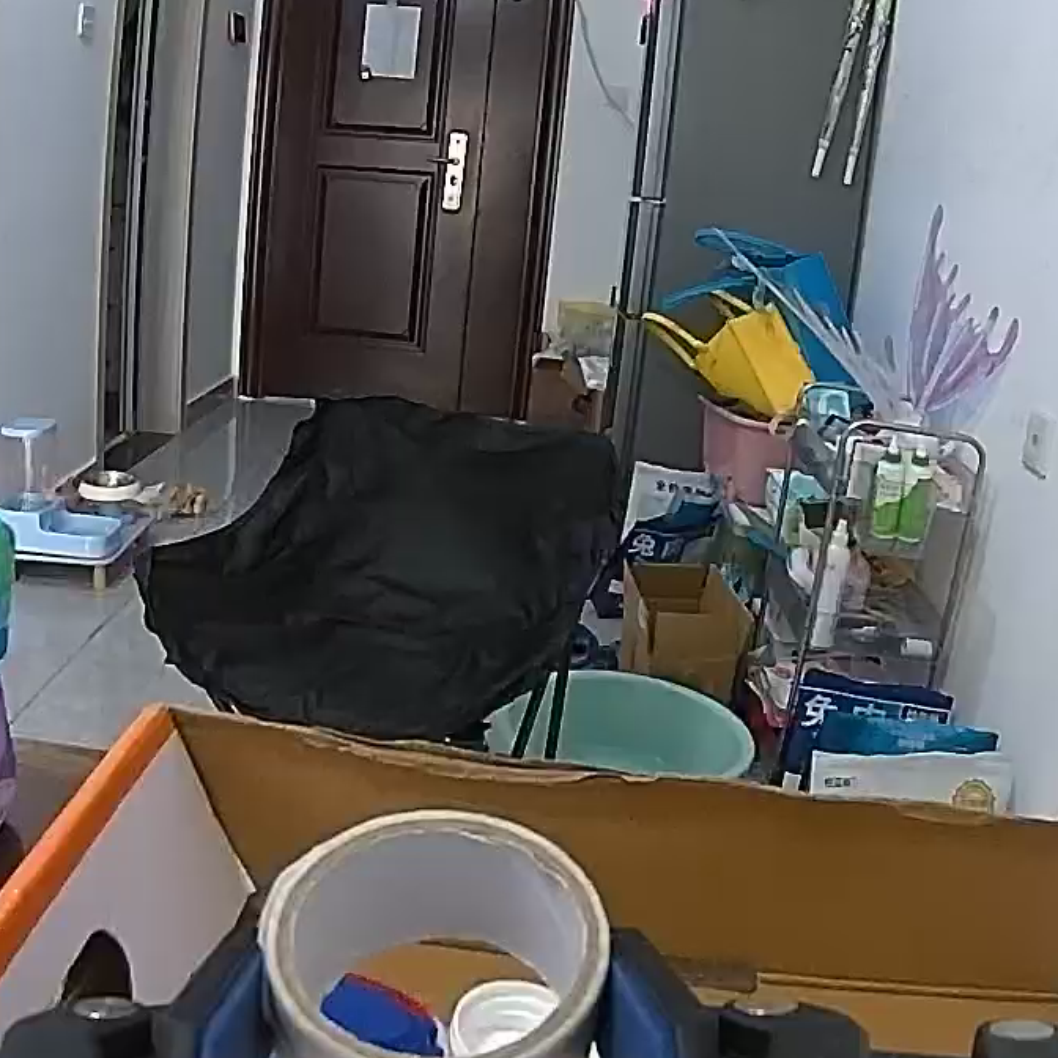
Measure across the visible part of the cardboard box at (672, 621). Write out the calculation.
True size ≈ 23.2 cm
Edge pixels: (624, 606), (744, 644)
Apparent size = √((744 − 624)² + (644 − 606)²) = 126 px
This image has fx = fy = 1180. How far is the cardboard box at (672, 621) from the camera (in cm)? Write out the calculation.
Distance from the camera = focal length × true size ÷ apparent size = 1180 × 23.2 ÷ 126 = 217.3 cm
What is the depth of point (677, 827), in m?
0.338
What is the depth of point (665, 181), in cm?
259.3
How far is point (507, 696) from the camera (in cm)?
135.5
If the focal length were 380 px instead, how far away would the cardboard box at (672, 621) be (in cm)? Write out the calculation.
Distance from the camera = focal length × true size ÷ apparent size = 380 × 23.2 ÷ 126 = 70.0 cm
